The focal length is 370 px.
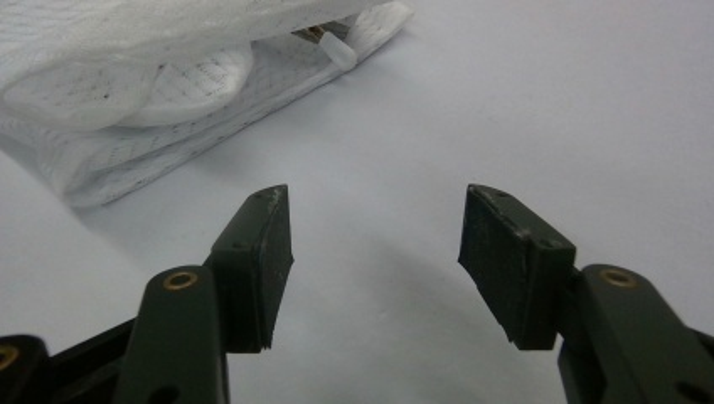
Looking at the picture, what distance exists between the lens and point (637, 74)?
174mm

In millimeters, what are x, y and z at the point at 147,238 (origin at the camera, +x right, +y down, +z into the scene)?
(-82, 14, 143)

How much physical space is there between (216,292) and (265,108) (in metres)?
0.124

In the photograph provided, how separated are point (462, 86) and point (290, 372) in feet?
0.474

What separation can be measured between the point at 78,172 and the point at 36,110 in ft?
0.113

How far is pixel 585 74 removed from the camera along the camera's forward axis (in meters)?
0.176

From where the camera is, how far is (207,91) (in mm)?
133

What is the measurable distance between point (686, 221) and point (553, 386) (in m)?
0.083

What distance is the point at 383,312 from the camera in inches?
4.89

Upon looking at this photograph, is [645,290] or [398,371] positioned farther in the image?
[398,371]

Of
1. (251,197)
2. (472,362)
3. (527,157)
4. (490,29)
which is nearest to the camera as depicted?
(251,197)

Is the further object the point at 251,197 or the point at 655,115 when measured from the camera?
the point at 655,115

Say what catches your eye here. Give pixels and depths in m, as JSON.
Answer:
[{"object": "bag", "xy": [154, 93], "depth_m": 0.136}]

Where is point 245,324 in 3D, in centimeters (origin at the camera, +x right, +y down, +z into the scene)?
(-2.1, 2.3, 7.0)

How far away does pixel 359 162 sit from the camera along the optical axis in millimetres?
157

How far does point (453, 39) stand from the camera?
0.194 meters

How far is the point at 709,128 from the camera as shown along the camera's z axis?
0.510 feet

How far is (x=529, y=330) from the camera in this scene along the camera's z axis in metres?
0.072
